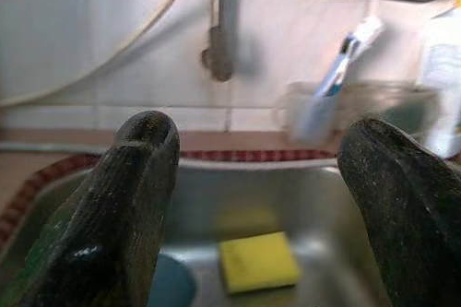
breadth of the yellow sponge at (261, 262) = 6.6 centimeters
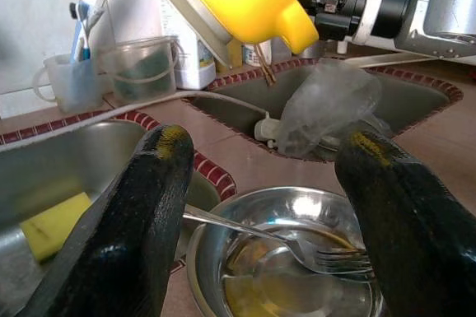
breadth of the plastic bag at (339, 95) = 20.1 centimeters
